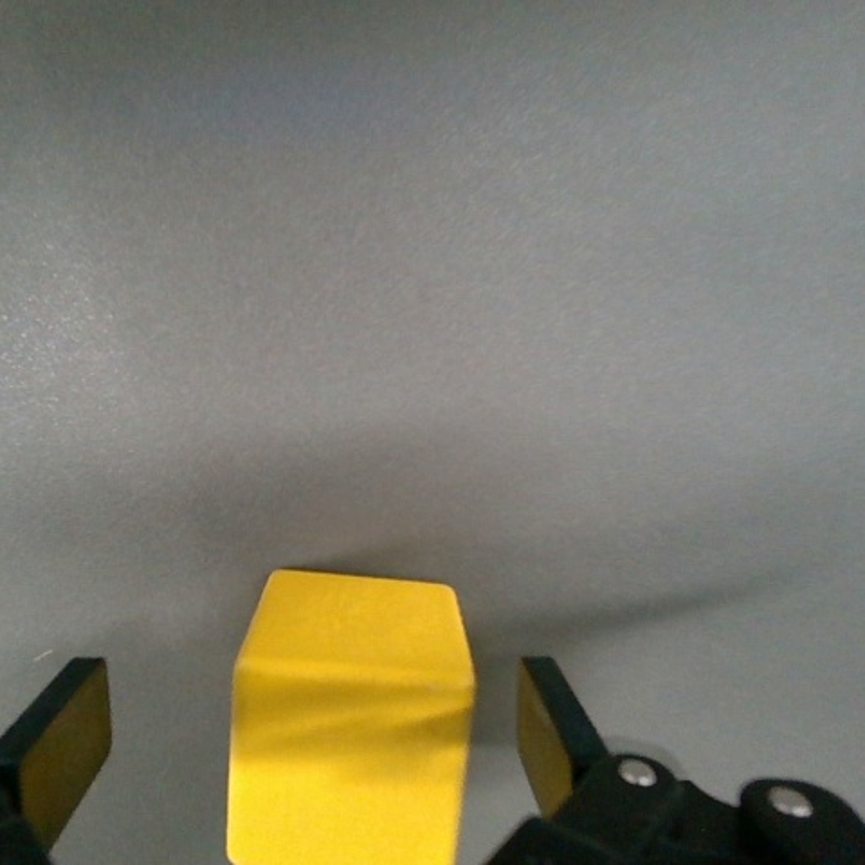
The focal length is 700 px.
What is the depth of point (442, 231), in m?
0.169
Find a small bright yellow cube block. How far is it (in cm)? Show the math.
Location: (354, 683)
Edges: (234, 716), (469, 728)
Span in the image = sqrt((469 - 234)^2 + (728 - 716)^2) = 235 px
Real span ≈ 4.6 cm
Depth = focal length * real span / span in the image = 700 * 4.6 / 235 = 13.7 cm
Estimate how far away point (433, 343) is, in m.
0.174
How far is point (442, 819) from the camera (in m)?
0.139
